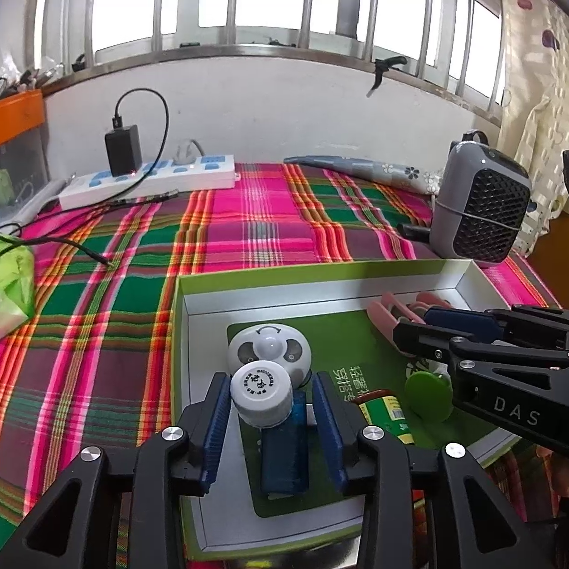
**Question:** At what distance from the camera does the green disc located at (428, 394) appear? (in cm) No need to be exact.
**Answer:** About 13 cm.

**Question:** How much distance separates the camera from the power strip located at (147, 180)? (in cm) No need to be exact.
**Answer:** Roughly 30 cm from the viewpoint.

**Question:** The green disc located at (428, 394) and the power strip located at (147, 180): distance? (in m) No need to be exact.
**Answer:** 0.36 m

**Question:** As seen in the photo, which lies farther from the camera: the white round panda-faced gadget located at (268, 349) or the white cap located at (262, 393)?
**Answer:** The white round panda-faced gadget is deeper.

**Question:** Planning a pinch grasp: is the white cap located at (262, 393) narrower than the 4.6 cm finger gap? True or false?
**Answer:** True

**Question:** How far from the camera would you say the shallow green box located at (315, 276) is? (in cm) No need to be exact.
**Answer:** Its depth is about 18 cm.

